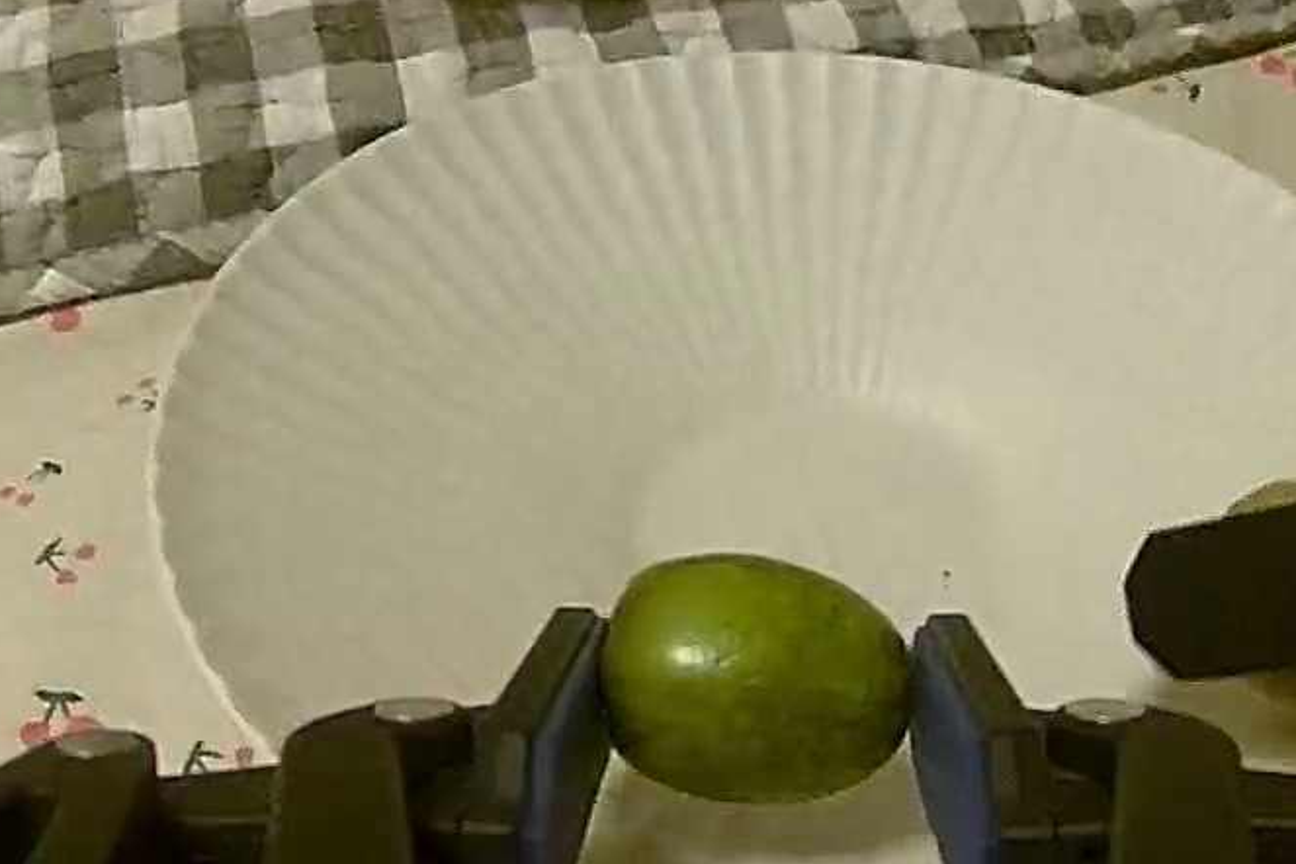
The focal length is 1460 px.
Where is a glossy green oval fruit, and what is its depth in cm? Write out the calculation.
Location: (749, 706)
Opposite edges: (754, 556), (754, 804)
Apparent size = 804 − 556 = 248 px
Actual size ≈ 2.5 cm
Distance from the camera = focal length × actual size ÷ apparent size = 1460 × 2.5 ÷ 248 = 14.7 cm
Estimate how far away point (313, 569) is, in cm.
19.4
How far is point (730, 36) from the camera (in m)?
0.34
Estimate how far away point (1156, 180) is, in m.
0.28
